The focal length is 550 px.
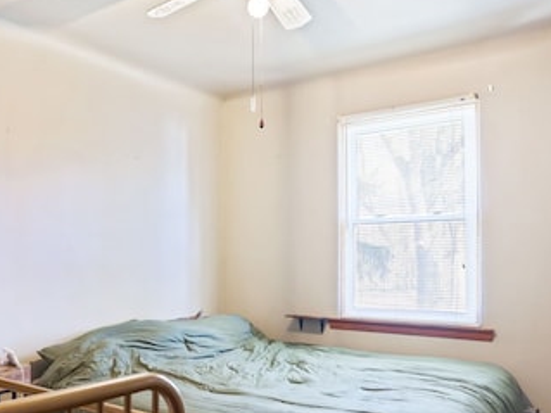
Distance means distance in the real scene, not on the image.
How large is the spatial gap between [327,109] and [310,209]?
73 centimetres

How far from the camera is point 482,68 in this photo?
3.78m

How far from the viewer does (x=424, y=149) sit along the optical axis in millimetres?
3900

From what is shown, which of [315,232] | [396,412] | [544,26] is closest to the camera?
[396,412]

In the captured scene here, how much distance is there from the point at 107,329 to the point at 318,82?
7.71 feet

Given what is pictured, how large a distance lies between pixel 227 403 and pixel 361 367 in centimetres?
110

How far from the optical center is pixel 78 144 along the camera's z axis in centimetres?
331

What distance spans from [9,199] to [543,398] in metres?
3.23

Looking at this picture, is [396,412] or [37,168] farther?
[37,168]

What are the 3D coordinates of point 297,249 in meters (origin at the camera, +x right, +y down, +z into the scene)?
(0.15, 0.33, 4.23)

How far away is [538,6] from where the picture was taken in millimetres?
3278

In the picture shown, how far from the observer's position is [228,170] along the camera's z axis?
183 inches

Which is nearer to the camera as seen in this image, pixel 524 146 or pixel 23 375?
pixel 23 375

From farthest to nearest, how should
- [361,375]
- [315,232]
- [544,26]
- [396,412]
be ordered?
1. [315,232]
2. [544,26]
3. [361,375]
4. [396,412]

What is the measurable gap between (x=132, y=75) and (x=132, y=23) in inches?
27.9

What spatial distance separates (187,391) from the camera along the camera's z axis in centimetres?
252

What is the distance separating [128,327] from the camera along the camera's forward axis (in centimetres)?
326

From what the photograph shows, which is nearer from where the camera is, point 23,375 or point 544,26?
point 23,375

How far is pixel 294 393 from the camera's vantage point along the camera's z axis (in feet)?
8.39

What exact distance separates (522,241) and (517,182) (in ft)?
1.14

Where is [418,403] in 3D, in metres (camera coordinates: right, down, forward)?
(0.59, 0.83, 2.40)

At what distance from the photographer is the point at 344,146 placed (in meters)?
4.12

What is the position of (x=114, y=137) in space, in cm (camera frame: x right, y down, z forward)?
(-107, -46, 360)
